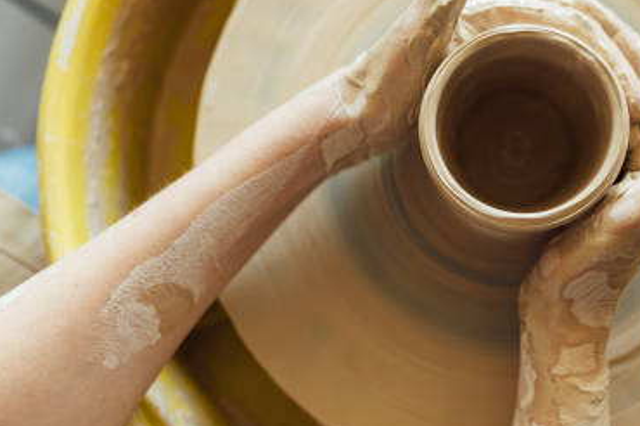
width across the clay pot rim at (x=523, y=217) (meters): 0.09
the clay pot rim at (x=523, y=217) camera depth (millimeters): 383
